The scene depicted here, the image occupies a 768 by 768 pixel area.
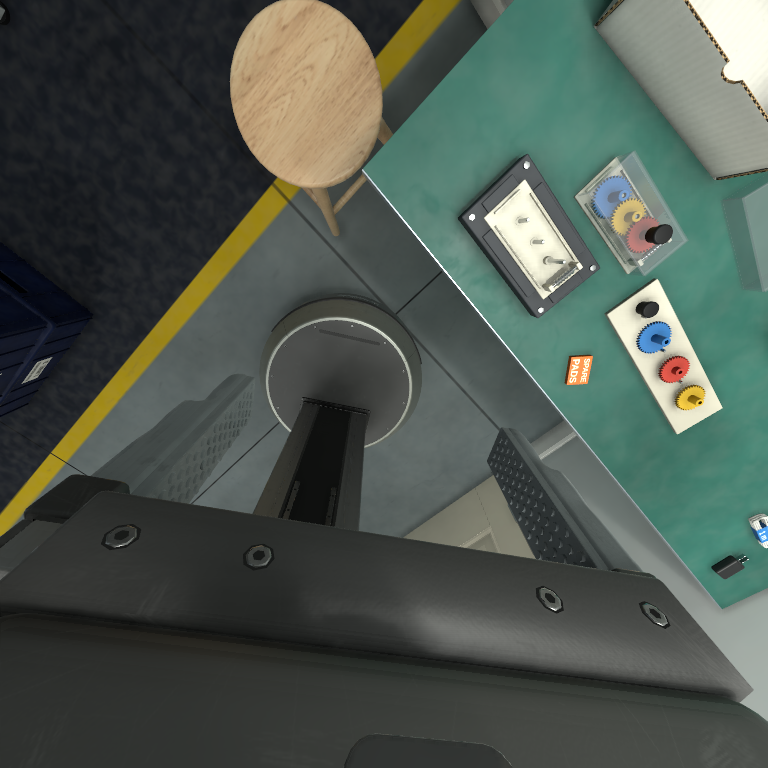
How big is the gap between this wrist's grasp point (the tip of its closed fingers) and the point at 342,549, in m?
0.094

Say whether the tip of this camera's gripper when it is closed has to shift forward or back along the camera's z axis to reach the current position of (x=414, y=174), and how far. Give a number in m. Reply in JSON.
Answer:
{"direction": "forward", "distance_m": 0.254}

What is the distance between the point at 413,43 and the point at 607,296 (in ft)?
3.295

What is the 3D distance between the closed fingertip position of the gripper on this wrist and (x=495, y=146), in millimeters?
409

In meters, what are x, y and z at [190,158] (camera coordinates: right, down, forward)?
(-0.609, -0.709, 1.049)

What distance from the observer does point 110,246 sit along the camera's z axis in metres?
1.143

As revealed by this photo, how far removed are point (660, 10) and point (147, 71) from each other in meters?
1.280

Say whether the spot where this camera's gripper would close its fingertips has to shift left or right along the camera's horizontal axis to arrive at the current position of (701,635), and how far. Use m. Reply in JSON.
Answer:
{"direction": "right", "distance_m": 0.059}

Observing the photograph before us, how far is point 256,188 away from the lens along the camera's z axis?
42.67 inches

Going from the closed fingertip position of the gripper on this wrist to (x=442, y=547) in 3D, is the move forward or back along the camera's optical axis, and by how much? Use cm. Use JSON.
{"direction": "back", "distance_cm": 8.8}

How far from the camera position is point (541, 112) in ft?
1.261

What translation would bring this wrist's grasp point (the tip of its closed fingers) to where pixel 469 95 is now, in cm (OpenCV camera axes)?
(9.9, -34.3, 22.5)

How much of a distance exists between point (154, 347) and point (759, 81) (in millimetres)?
1602

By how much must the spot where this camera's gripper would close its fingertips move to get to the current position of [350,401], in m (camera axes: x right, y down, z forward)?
(-0.108, 0.041, 0.953)

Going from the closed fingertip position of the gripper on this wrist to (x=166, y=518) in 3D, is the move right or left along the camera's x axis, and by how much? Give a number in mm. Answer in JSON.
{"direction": "left", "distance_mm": 34}

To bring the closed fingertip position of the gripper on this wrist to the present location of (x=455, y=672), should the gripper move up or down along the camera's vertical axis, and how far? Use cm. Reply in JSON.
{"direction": "down", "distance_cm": 2.2}

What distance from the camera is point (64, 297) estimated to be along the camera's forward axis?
1.179 metres

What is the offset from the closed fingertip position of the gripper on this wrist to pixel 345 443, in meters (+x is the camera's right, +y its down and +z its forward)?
(-0.104, 0.147, 0.770)

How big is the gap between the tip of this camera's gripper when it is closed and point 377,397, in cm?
94.9

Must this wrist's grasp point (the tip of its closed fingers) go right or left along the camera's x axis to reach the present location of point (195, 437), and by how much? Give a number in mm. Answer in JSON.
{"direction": "left", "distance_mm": 52}
